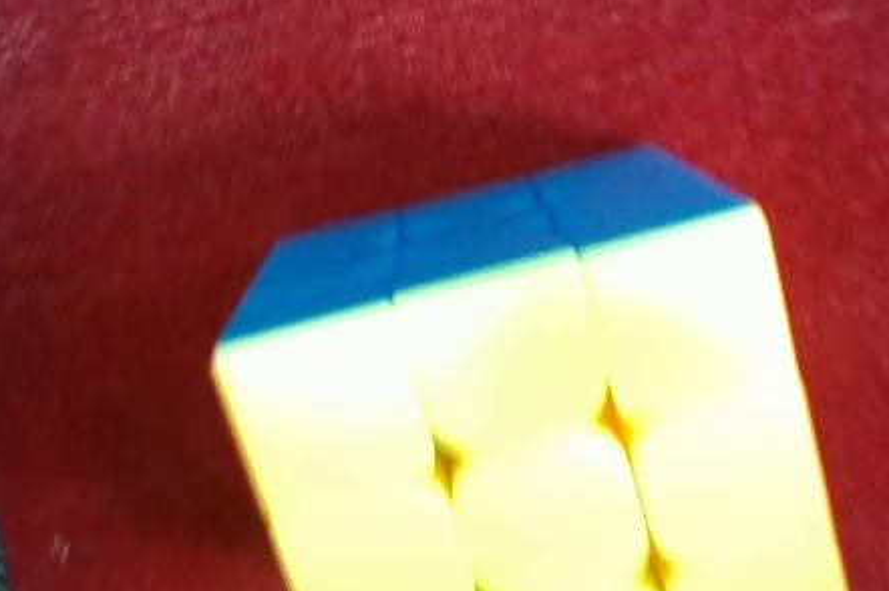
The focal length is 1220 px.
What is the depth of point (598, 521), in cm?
12.5
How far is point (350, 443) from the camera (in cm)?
12.1
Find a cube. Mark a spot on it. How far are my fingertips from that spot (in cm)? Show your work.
Where the fingertips would meet: at (516, 577), depth: about 12.0 cm
Cube: at (515, 401), depth: about 12.1 cm
Forward = object depth - fingertip depth = 12.1 - 12.0 = 0.1 cm
Right of the fingertips: about 0.0 cm
Down from the fingertips: about -1.7 cm
Straight-line distance = sqrt(forward^2 + right^2 + down^2) = sqrt(0.1^2 + 0.0^2 + (-1.7)^2) = 1.7 cm
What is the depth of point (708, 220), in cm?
11.9
